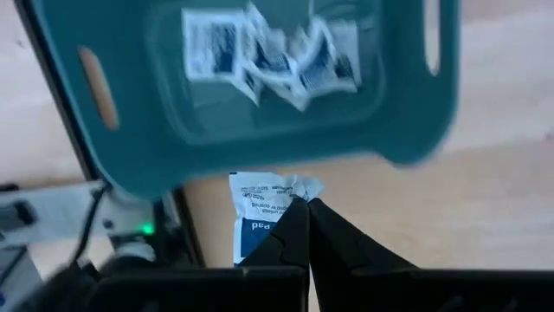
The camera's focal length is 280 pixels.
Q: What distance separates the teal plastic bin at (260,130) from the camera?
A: Approximately 23.0 cm
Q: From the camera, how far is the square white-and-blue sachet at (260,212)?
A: Approximately 12.3 cm
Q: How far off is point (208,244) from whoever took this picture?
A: Approximately 27.2 cm
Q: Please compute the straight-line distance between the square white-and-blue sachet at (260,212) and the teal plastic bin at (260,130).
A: Approximately 11.7 cm
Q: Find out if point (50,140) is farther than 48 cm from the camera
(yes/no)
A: No
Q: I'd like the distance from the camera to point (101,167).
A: Approximately 16.8 cm
